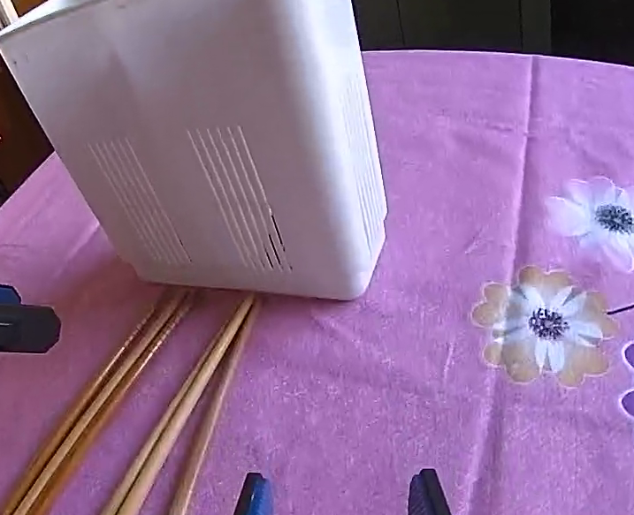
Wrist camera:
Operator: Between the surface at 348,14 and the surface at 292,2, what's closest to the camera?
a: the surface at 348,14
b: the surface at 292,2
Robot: b
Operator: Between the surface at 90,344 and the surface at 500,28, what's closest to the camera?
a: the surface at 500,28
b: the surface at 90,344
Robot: b
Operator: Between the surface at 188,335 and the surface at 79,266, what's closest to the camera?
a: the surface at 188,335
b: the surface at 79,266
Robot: a
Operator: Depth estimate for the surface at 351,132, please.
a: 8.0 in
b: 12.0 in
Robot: a
